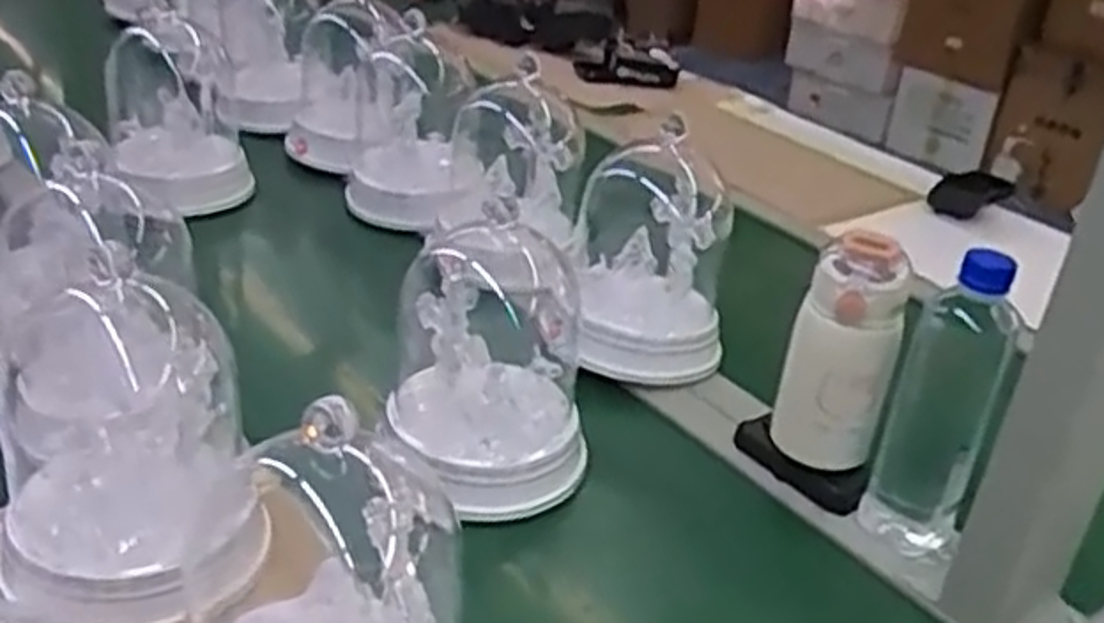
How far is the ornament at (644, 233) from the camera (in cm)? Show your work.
Edges: (670, 114), (646, 385)
Physical span ≈ 22.4 cm
Span in the image = √((670 - 646)² + (385 - 114)²) = 272 px
Focal length ≈ 1090 px
Depth = focal length · physical span / span in the image = 1090 · 22.4 / 272 = 89.8 cm
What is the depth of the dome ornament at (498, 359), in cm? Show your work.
Edges: (496, 196), (513, 521)
Physical span ≈ 22.4 cm
Span in the image = √((513 - 496)² + (521 - 196)²) = 325 px
Depth = focal length · physical span / span in the image = 1090 · 22.4 / 325 = 75.1 cm
